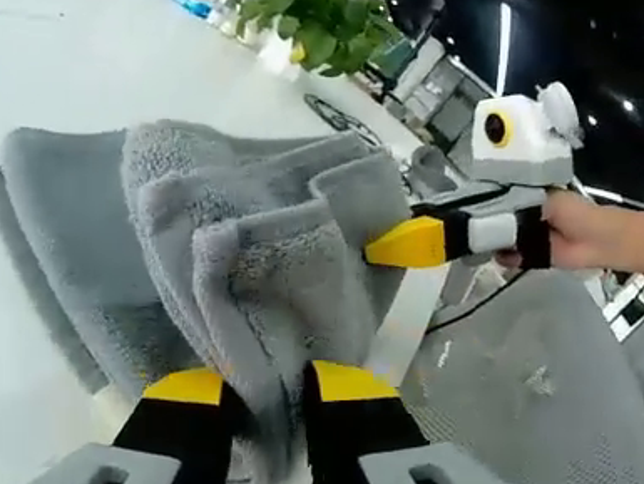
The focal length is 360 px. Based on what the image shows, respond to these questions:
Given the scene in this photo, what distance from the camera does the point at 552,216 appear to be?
8.45 inches

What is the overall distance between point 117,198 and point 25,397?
124mm

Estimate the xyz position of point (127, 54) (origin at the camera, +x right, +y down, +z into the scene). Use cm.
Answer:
(-24.2, -23.4, 35.4)

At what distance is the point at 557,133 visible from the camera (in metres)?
0.21

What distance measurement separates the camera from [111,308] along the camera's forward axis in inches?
5.34

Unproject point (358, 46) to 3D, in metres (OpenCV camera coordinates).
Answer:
(0.088, -0.418, 0.683)

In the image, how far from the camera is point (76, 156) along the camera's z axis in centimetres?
17.4

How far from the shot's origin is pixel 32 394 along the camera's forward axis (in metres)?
0.10

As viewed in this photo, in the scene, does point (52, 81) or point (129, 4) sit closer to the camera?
point (52, 81)

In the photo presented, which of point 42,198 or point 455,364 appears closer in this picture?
point 42,198

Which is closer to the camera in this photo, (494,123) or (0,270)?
(0,270)

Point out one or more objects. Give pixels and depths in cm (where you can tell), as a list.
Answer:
- grey terry-cloth towel (248, 242)
- leafy green potted plant (322, 15): 64.7 cm

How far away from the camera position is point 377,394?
0.09m

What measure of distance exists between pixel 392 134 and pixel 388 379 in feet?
3.45

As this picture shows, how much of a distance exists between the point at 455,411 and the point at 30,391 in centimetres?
29.2

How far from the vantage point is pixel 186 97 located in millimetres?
372

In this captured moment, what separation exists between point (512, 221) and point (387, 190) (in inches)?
3.19

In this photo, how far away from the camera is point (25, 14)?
256mm
